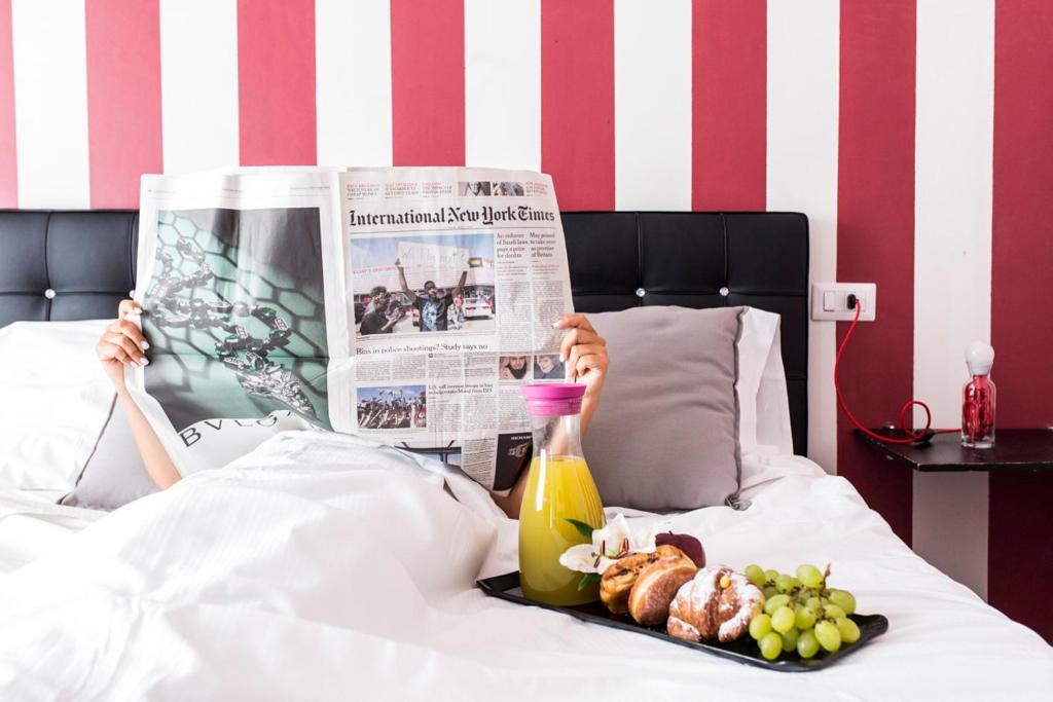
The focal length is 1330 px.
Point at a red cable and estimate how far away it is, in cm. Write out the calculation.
Pixel: (902, 410)
Edges: (837, 347), (916, 440)
Apparent size = √((916 − 837)² + (440 − 347)²) = 122 px
True size ≈ 25.0 cm
Distance from the camera = focal length × true size / apparent size = 1330 × 25.0 / 122 = 272.5 cm
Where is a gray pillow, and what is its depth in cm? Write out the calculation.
Pixel: (667, 409)
Edges: (659, 511), (676, 308)
Apparent size = √((676 − 659)² + (511 − 308)²) = 204 px
True size ≈ 36.6 cm
Distance from the camera = focal length × true size / apparent size = 1330 × 36.6 / 204 = 238.6 cm
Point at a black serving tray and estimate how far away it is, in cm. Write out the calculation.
Pixel: (719, 650)
Edges: (476, 583), (886, 630)
Apparent size = √((886 − 476)² + (630 − 583)²) = 413 px
True size ≈ 49.3 cm
Distance from the camera = focal length × true size / apparent size = 1330 × 49.3 / 413 = 158.8 cm
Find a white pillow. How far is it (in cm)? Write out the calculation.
Pixel: (762, 388)
Edges: (757, 309), (766, 453)
Apparent size = √((766 − 757)² + (453 − 309)²) = 144 px
True size ≈ 28.6 cm
Distance from the camera = focal length × true size / apparent size = 1330 × 28.6 / 144 = 264.2 cm
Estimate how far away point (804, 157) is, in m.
2.83
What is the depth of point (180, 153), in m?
2.80
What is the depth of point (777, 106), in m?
2.82
